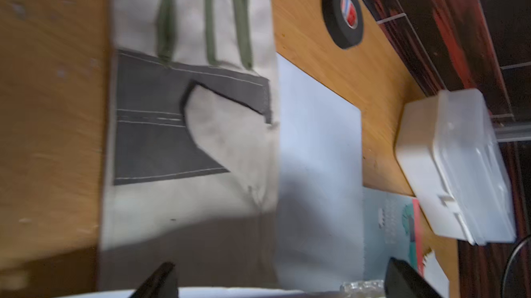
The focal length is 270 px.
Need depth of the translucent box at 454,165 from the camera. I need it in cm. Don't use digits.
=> Forty-two centimetres
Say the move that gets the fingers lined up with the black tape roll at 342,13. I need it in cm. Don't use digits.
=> Right by nine centimetres, up by four centimetres
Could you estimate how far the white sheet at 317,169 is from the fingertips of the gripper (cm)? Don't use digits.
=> Twenty-two centimetres
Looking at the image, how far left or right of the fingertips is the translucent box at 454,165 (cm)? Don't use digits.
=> Right by twenty-eight centimetres
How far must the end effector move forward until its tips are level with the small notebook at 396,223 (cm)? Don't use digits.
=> Twenty-six centimetres
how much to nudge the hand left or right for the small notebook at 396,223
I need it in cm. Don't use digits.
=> Right by twenty centimetres
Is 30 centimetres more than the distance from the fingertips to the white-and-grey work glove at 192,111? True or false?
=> True
